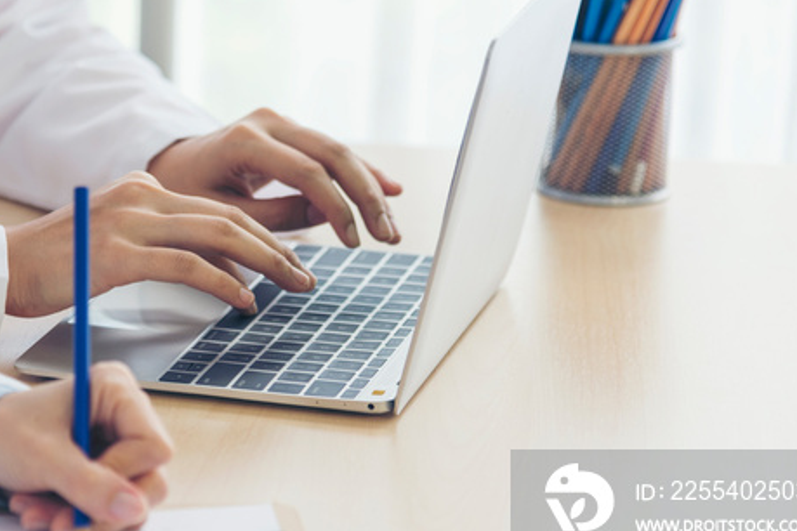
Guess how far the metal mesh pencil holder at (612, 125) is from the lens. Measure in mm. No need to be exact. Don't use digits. One thousand two hundred seventy-nine millimetres.
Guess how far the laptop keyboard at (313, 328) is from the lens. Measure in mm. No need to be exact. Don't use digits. One thousand forty millimetres.
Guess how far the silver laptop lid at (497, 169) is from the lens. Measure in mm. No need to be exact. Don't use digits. Nine hundred ninety-seven millimetres.
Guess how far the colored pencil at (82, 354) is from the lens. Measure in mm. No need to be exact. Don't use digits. Eight hundred twenty-one millimetres.
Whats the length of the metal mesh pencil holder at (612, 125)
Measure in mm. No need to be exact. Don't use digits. One hundred millimetres.
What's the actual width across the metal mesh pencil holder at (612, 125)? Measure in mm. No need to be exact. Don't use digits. Sixty-nine millimetres.
